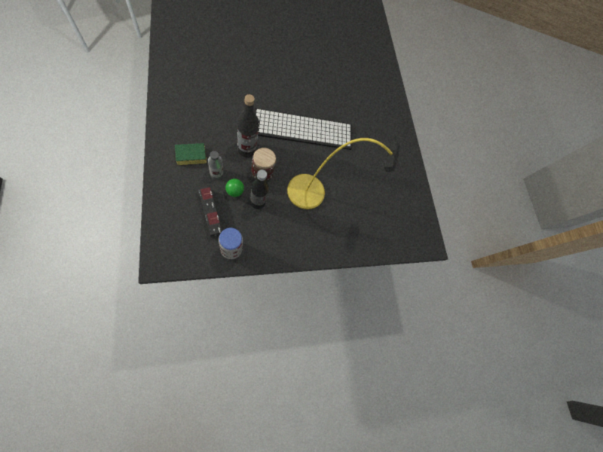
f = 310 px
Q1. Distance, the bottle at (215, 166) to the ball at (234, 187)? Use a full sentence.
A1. The direct distance between the bottle at (215, 166) and the ball at (234, 187) works out to 0.1 m.

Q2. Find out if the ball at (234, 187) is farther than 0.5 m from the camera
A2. yes

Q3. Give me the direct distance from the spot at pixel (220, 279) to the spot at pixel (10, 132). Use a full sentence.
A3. The estimated distance from the spot at pixel (10, 132) to the spot at pixel (220, 279) is 1.6 m.

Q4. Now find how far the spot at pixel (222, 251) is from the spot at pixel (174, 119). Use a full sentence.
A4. A straight line from the spot at pixel (174, 119) to the spot at pixel (222, 251) would be 0.6 m long.

